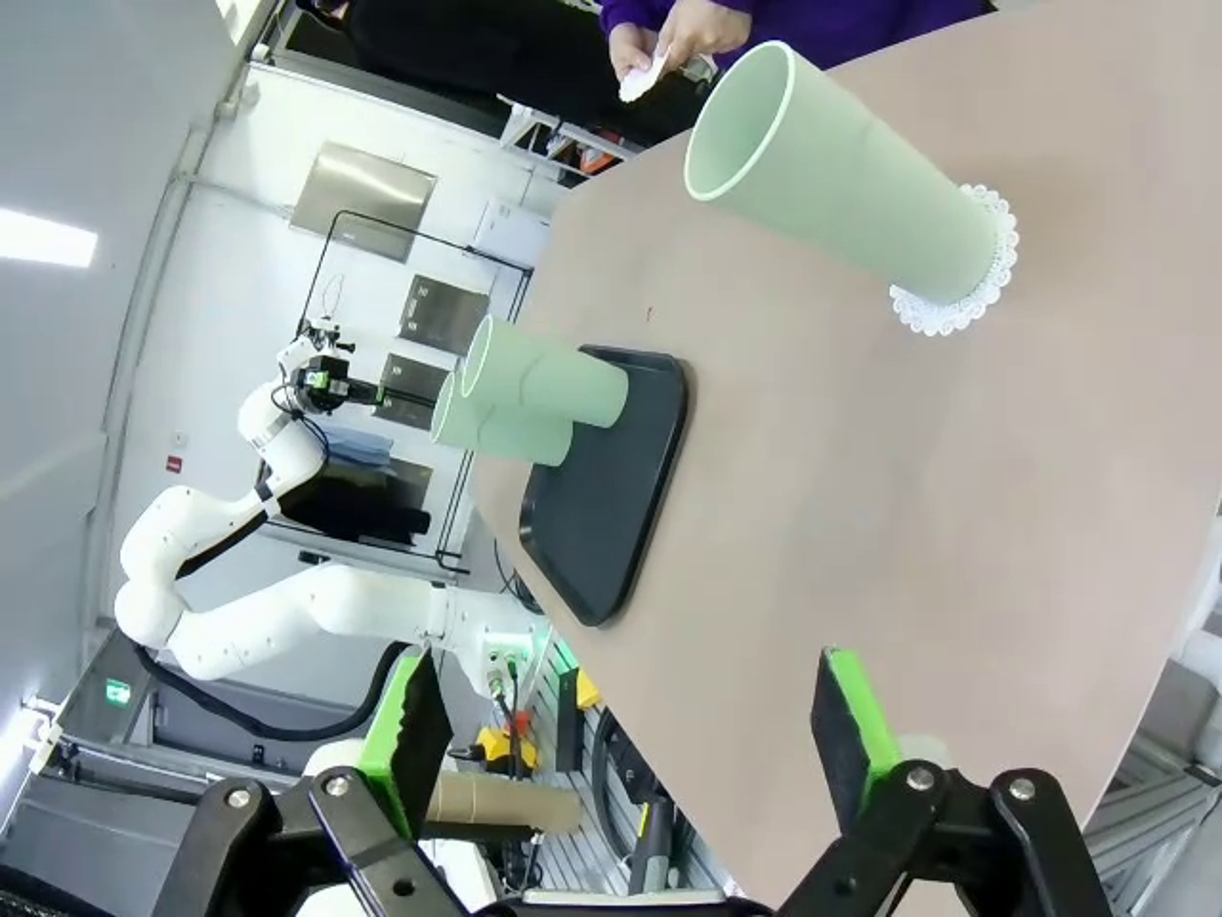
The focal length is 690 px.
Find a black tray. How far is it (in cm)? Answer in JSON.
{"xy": [592, 507], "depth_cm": 71.4}
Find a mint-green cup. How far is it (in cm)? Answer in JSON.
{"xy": [787, 151], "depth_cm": 26.0}
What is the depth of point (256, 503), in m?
1.096
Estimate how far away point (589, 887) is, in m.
0.808
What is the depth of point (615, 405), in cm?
70.8
